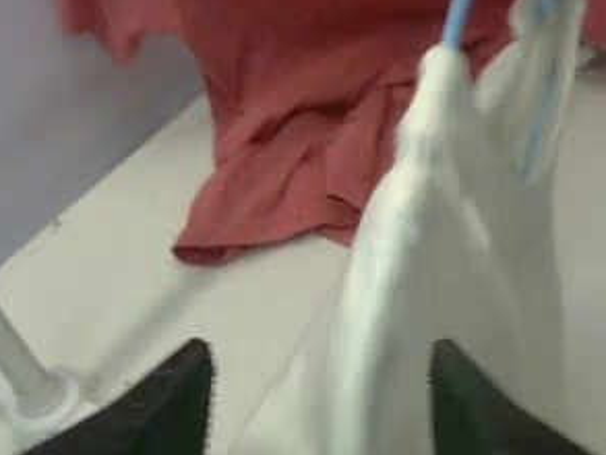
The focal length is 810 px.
Question: What depth would a depth sensor at the camera report for the spot at pixel <588, 154> in centimetres?
Answer: About 67.5 centimetres.

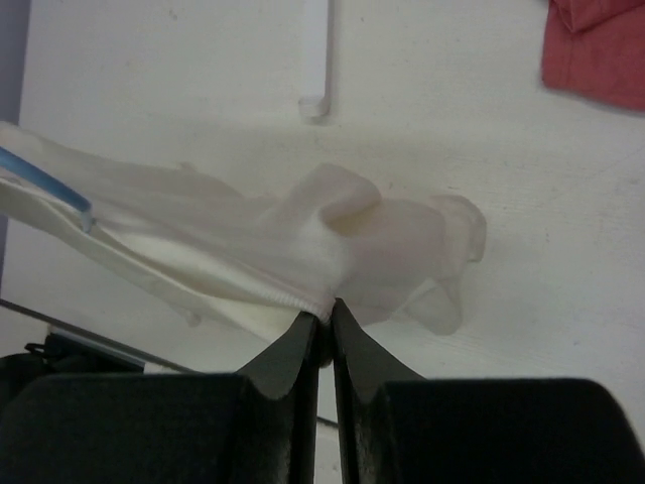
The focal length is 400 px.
Question: What depth would a depth sensor at the camera report for the spot at pixel <509, 162> in centimetres?
Answer: About 37.8 centimetres.

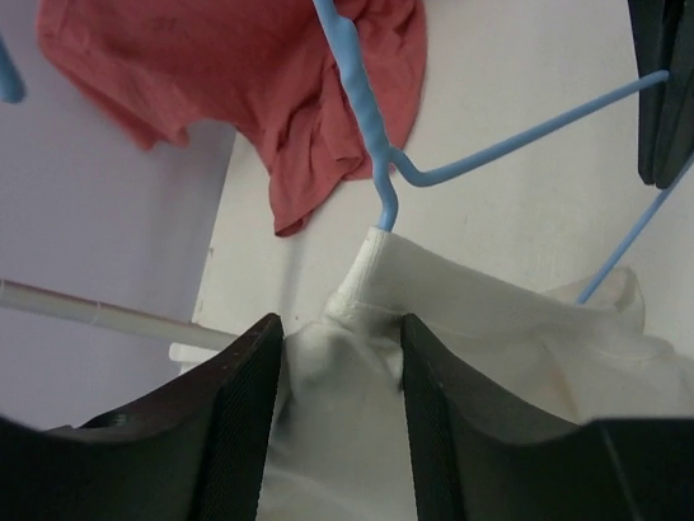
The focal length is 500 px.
Question: What depth would a depth sensor at the camera report for the spot at pixel <610, 183> in centimetres?
Answer: About 47.9 centimetres.

